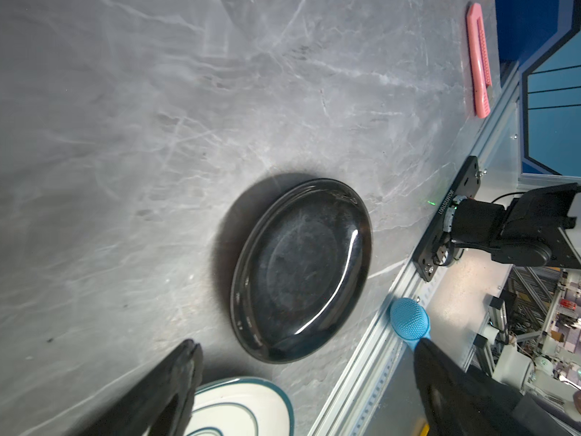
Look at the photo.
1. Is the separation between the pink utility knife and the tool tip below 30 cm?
nope
